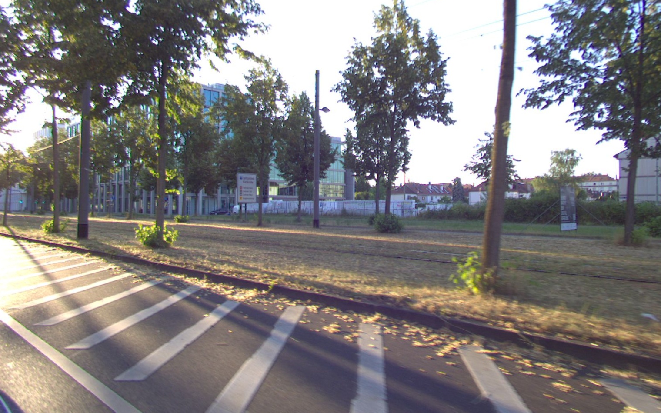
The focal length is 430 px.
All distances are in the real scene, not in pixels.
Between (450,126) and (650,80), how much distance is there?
913 cm

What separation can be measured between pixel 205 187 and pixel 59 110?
37.9m

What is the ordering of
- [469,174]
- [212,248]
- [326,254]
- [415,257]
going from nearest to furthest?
[415,257]
[326,254]
[212,248]
[469,174]

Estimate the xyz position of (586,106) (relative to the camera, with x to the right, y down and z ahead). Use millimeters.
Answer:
(9669, -3653, 15842)

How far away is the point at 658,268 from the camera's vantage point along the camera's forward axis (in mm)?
8634

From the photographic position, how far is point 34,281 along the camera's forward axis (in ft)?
28.2

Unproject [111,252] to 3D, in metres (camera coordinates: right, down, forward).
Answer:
(-5.82, 1.19, 11.85)

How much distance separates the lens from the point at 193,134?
3364 cm

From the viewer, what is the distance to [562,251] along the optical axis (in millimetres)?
12143

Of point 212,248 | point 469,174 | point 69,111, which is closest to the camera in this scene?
point 212,248

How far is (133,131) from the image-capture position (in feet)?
131

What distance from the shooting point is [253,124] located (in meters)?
25.2

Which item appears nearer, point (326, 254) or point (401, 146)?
point (326, 254)

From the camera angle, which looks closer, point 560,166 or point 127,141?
point 127,141

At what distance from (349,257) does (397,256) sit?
1.23 m

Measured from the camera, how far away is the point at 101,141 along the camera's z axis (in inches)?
1607

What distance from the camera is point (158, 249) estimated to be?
41.2ft

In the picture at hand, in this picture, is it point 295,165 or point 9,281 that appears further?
point 295,165

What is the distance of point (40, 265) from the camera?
11.3 m

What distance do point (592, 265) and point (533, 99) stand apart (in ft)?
24.8

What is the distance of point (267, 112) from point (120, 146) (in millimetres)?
22167

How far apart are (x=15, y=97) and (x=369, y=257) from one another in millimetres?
15077

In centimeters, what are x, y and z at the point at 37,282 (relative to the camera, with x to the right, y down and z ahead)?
(-555, 140, 854)
